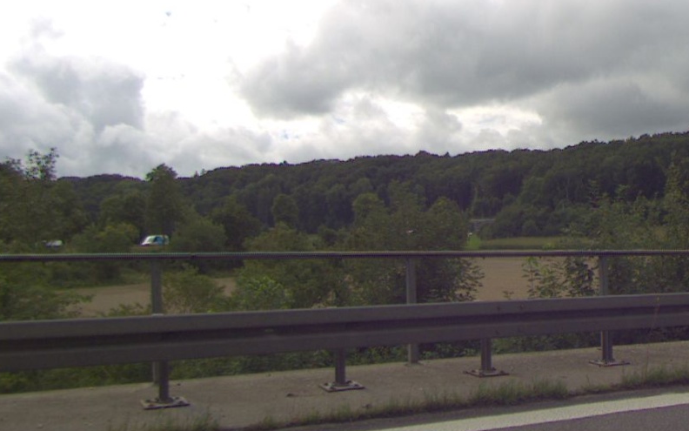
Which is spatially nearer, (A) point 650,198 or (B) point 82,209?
(A) point 650,198

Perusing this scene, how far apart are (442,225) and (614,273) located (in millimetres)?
5582

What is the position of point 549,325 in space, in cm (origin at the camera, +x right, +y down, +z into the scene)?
(179, 92, 730)

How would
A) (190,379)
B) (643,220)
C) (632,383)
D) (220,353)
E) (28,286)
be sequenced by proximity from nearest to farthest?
1. (220,353)
2. (632,383)
3. (643,220)
4. (190,379)
5. (28,286)

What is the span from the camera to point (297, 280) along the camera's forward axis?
20.6 m

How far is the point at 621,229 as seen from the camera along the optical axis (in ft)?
44.1

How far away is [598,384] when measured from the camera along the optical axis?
6755mm

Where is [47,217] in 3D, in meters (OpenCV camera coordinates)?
(-10.70, 0.06, 34.22)

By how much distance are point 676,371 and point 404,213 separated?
12.3 metres

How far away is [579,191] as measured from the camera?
14.7 m

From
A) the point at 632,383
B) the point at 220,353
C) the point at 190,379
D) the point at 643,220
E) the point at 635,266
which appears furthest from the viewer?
the point at 190,379

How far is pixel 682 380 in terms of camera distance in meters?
6.86

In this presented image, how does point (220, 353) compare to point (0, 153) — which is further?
point (0, 153)

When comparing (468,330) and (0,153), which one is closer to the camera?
(468,330)

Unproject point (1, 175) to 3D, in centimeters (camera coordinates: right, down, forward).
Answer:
(-1212, -140, 3375)

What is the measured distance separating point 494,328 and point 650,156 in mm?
10111

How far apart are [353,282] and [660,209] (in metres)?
8.93

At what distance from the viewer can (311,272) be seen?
70.2ft

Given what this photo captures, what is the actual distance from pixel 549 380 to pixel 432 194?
12.5 metres

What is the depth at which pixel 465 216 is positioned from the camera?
18.9 m

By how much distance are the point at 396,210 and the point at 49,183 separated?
19542 millimetres

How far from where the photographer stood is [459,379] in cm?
696

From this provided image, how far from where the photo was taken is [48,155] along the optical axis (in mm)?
33625
